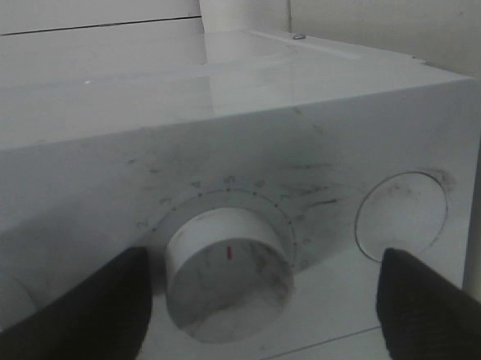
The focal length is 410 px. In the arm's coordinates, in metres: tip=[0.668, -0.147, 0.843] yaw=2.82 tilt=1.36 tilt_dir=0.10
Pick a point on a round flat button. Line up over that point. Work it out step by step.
Round flat button: at (401, 218)
Spot straight below the gripper: (262, 279)
Error right in the picture ≈ -0.014 m (as if seen from straight overhead; perspective puts the point's pixel right of the landing spot)
Error up in the picture ≈ -0.003 m
Picture right, in the arm's axes = (cos(yaw), sin(yaw)) = (cos(2.82), sin(2.82)) = (-0.949, 0.316)
Picture up, in the arm's axes = (-sin(yaw), cos(yaw)) = (-0.316, -0.949)
Move = error right × picture right + error up × picture up = -0.014 × (-0.949, 0.316) + (-0.003) × (-0.316, -0.949) = (0.014, -0.002) m
Target = tip + move = (0.668, -0.147) + (0.014, -0.002) = (0.682, -0.149) m
Length of the move = √(0.014² + (-0.002)²) = 0.014 m
Lined up already (within 0.02 m)? 0.014 < 0.02, so yes
